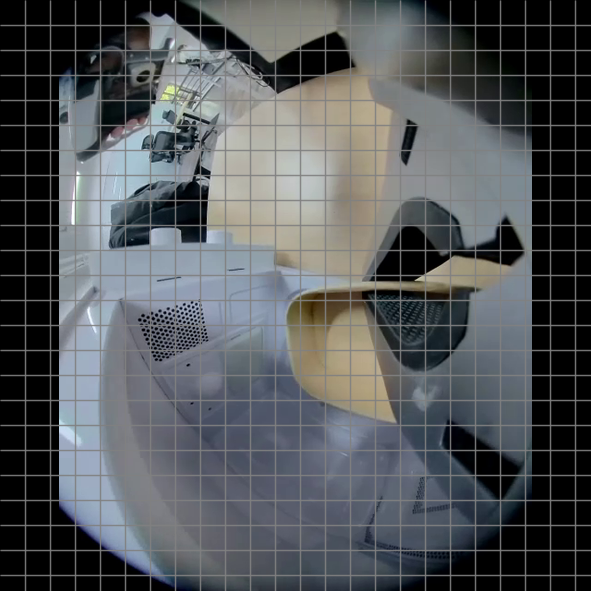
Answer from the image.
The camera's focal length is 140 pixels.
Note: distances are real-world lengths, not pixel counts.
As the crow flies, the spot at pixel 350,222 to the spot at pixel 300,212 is eight centimetres.
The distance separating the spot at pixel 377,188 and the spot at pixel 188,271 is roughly twenty-four centimetres.
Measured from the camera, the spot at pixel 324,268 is twenty-one centimetres away.
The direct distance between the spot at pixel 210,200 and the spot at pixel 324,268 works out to forty-four centimetres.
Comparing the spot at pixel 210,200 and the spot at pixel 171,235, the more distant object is the spot at pixel 210,200.
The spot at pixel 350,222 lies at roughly seventeen centimetres from the camera.
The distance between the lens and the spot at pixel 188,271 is twelve centimetres.
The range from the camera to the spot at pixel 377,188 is fourteen centimetres.
